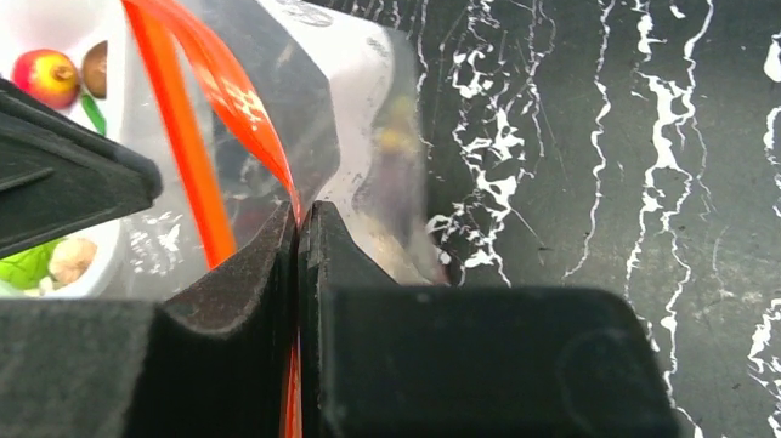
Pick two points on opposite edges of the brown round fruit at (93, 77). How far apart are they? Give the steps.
True span ≈ 5.5 cm
Edges: (93, 47), (93, 95)
Apparent span = 95 - 47 = 48 px
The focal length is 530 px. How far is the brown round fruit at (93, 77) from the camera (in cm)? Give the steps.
Depth = focal length × true span / apparent span = 530 × 5.5 / 48 = 60.7 cm
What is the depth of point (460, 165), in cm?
38.2
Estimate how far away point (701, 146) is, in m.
0.31
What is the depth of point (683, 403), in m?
0.03
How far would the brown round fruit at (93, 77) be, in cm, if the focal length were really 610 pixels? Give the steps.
Depth = focal length × true span / apparent span = 610 × 5.5 / 48 = 69.9 cm
